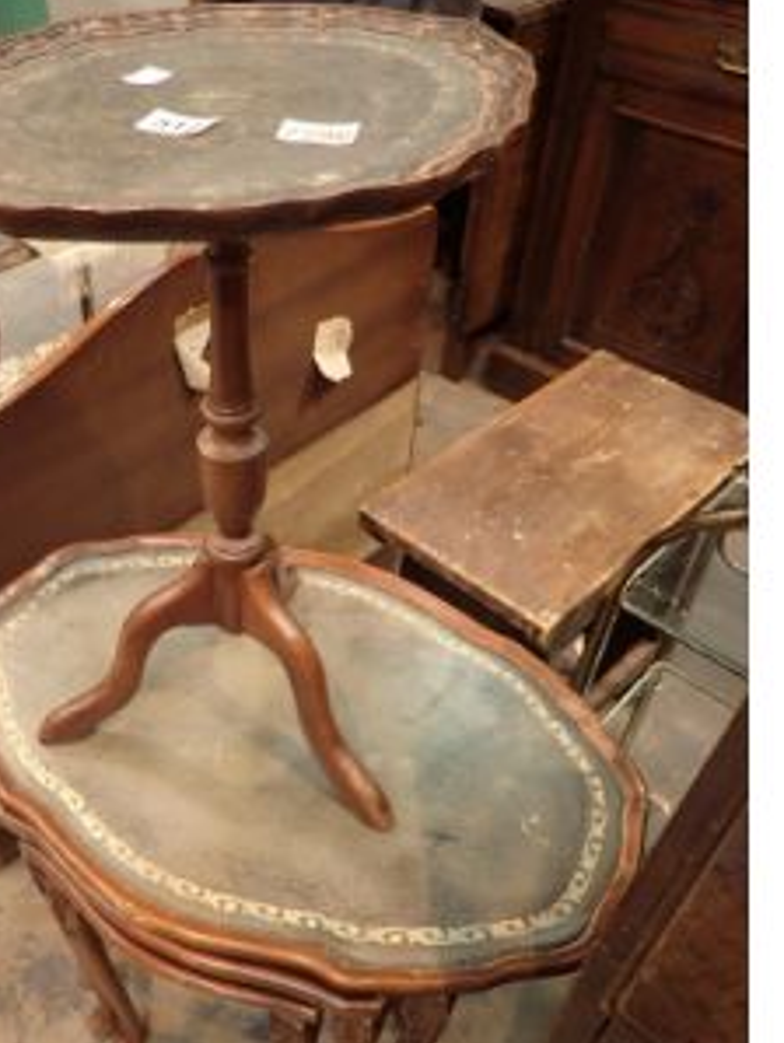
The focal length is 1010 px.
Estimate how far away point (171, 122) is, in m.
0.68
